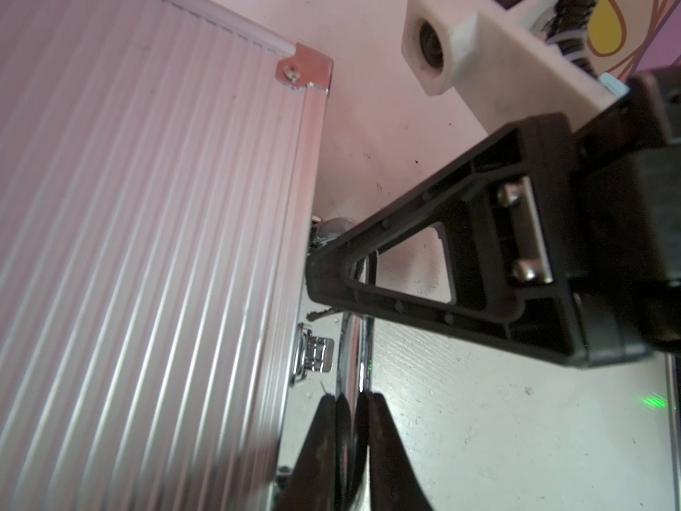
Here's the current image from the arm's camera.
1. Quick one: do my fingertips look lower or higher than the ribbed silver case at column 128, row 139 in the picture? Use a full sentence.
The fingertips are lower in the picture.
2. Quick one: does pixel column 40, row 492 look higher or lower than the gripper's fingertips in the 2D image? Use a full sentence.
Pixel column 40, row 492 is lower in the 2D image.
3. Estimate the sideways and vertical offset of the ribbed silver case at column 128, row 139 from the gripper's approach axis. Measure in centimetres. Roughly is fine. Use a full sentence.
Aligning the claw with the ribbed silver case at column 128, row 139 in gripper coordinates takes 6cm to the left and 8cm up.
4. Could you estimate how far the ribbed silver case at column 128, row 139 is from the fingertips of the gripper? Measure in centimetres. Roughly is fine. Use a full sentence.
Measured at the fingertips, my distance to the ribbed silver case is 10cm.
